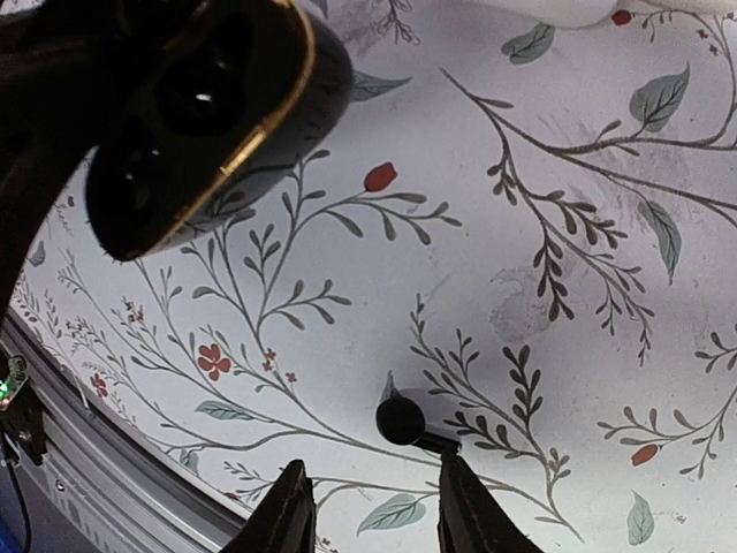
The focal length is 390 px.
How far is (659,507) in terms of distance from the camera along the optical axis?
0.339ft

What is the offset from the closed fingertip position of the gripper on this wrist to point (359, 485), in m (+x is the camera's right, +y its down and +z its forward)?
(-0.005, 0.028, 0.042)

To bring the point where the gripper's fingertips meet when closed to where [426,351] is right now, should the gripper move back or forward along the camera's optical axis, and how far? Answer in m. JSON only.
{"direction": "forward", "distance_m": 0.029}

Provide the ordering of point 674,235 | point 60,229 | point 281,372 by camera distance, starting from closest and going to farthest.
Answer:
point 674,235
point 281,372
point 60,229

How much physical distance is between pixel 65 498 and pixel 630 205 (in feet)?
1.297

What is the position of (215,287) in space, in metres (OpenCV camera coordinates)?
(-0.059, 0.005, 0.142)

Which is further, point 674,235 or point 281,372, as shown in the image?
point 281,372

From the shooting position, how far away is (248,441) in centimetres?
14.7

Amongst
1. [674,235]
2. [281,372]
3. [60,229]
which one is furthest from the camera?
[60,229]

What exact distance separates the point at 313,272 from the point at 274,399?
0.170 feet

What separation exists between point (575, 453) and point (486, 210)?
0.087 meters

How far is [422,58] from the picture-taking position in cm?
11.2

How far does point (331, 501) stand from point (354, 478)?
1.7 cm

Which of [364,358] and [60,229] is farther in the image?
[60,229]

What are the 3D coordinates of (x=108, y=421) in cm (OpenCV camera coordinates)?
(-15.1, 8.5, 18.2)

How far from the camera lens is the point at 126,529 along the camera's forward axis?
189mm

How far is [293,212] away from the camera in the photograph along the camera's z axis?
0.130 m

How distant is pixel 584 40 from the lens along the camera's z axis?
0.097 m

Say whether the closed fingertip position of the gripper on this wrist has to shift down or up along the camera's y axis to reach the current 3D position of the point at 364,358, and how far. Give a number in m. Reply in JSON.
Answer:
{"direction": "up", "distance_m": 0.024}

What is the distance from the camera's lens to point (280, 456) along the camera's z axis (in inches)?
5.64

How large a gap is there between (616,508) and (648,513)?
0.052 ft

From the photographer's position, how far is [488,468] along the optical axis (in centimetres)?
12.1

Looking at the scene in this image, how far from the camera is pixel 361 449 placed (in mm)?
133

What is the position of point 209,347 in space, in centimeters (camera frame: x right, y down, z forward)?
(-6.4, 2.9, 14.6)

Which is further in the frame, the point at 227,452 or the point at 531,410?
the point at 227,452

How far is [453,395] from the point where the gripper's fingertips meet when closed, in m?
0.040

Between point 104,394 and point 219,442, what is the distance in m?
0.082
